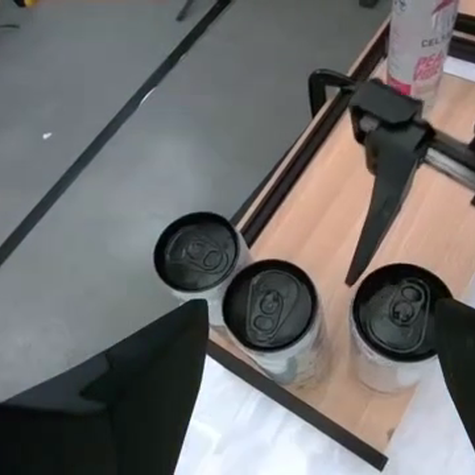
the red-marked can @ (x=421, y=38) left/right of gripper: right
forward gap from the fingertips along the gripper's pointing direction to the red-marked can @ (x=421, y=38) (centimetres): 32.7
